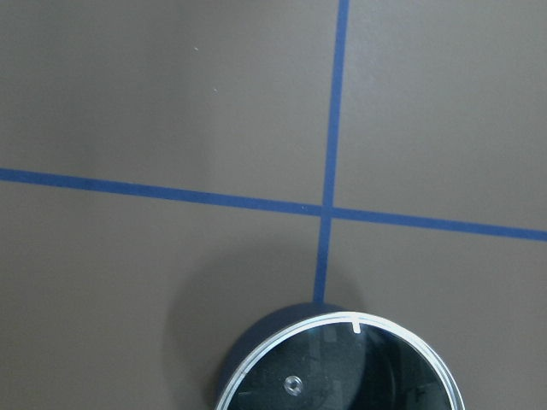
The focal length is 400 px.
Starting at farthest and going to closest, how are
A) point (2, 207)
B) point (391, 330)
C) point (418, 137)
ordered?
point (418, 137) > point (2, 207) > point (391, 330)

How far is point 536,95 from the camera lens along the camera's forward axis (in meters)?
0.402

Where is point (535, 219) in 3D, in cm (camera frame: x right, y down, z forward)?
(26.0, 1.2, 39.3)

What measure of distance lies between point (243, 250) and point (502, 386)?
0.916 feet

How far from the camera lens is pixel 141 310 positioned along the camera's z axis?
332 mm

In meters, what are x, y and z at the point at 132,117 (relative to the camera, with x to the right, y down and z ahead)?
(-0.122, -0.077, 0.342)

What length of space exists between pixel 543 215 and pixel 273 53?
0.310 metres

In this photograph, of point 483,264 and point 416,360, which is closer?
point 416,360

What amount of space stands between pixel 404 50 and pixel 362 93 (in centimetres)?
6.2

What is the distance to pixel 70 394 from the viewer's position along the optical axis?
0.319 metres

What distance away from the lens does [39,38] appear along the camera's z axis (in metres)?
0.335

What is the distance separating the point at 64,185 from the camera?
1.080 feet

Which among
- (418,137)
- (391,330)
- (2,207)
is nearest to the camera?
(391,330)

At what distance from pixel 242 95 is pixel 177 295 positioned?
0.186m

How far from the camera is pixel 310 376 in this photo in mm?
341

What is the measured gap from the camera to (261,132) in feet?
1.175

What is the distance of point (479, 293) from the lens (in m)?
0.379

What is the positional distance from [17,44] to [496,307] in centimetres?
49.1

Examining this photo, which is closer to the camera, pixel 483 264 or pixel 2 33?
pixel 2 33

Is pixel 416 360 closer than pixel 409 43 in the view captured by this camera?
Yes

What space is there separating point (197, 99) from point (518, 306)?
36.1 centimetres

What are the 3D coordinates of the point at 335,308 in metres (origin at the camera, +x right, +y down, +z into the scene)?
(0.055, 0.091, 0.354)

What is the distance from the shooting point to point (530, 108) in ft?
1.313
